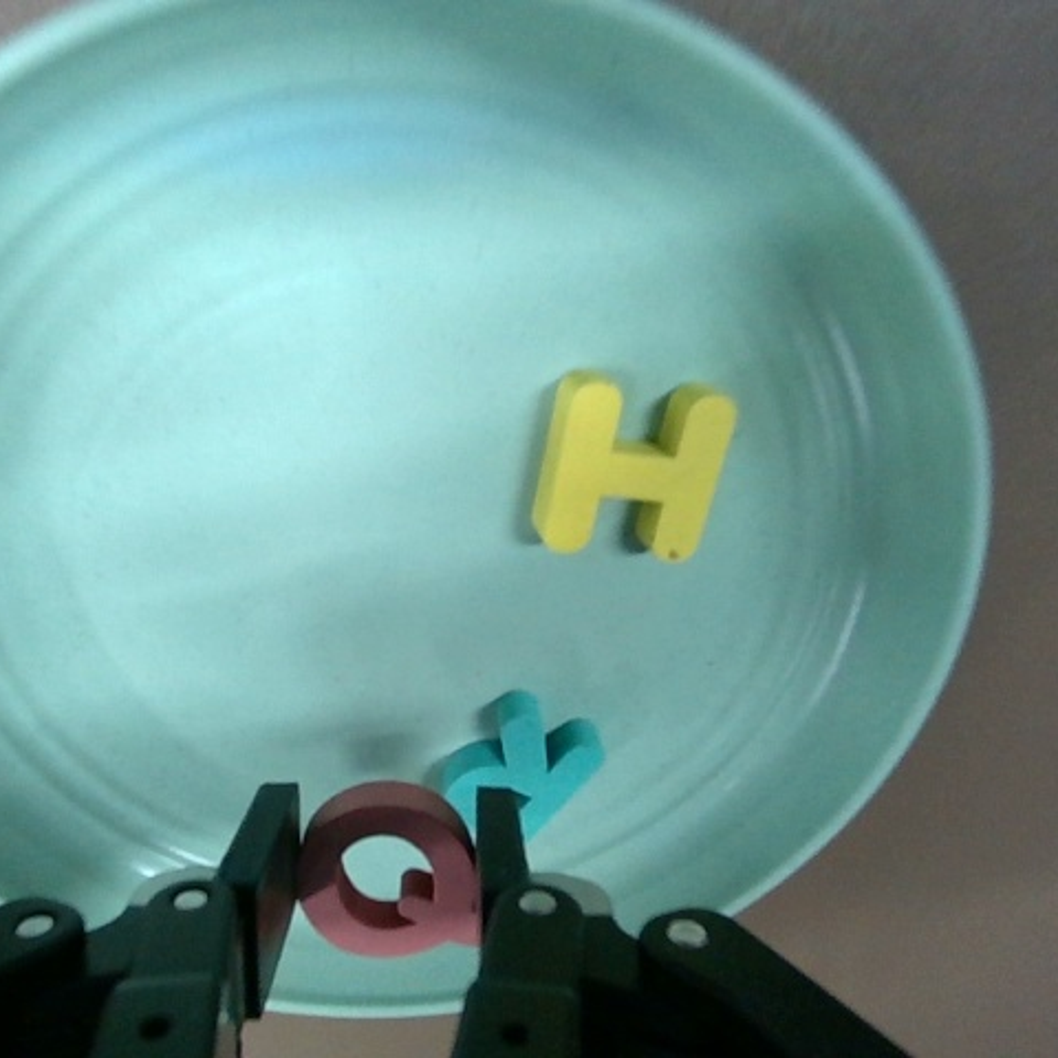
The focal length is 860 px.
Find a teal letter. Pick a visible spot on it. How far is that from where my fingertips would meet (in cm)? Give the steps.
Where the fingertips would meet: at (385, 861), depth ≈ 16.4 cm
Teal letter: at (525, 761), depth ≈ 18.0 cm
Ahead = object depth − fingertip depth = 18.0 − 16.4 = 1.6 cm
Right of the fingertips ≈ 2.9 cm
Down from the fingertips ≈ -1.5 cm
Distance = √(ahead² + right² + down²) = √(1.6² + 2.9² + (-1.5)²) = 3.6 cm
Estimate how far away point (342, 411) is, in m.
0.150
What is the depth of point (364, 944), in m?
0.150
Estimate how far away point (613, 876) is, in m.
0.194
